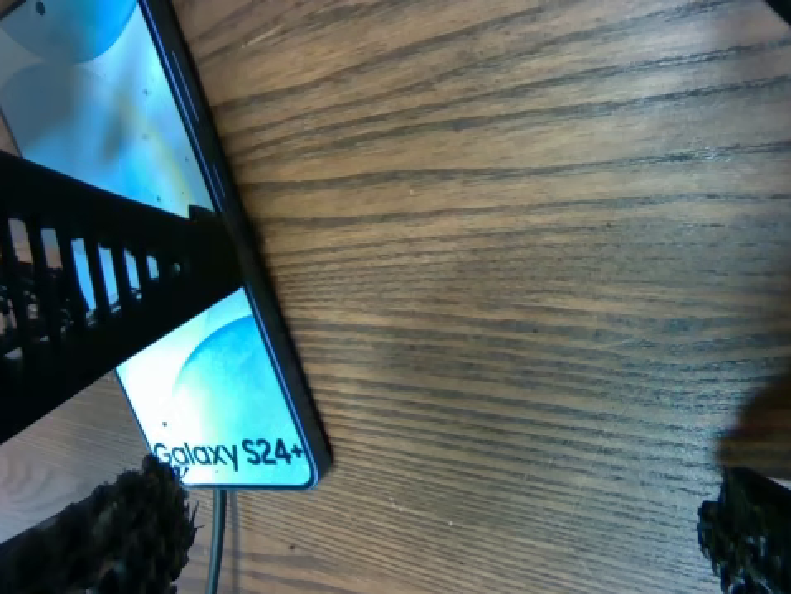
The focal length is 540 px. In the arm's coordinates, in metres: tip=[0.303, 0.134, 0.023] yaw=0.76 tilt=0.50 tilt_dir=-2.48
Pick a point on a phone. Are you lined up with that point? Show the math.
Phone: at (83, 58)
Where the gripper would land: (532, 398)
Gap right in the image ≈ -0.136 m
Gap up in the image ≈ 0.073 m
Image right, in the arm's axes = (cos(yaw), sin(yaw)) = (cos(0.76), sin(0.76)) = (0.725, 0.689)
Image up, in the arm's axes = (-sin(yaw), cos(yaw)) = (-0.689, 0.725)
Move = gap right * image right + gap up * image up = -0.136 * (0.725, 0.689) + 0.073 * (-0.689, 0.725) = (-0.149, -0.041) m
Target = tip + move = (0.303, 0.134) + (-0.149, -0.041) = (0.154, 0.093) m
Length of the move = sqrt((-0.149)^2 + (-0.041)^2) = 0.155 m
Lined up (within 0.02 m)? 0.155 >= 0.02, so no
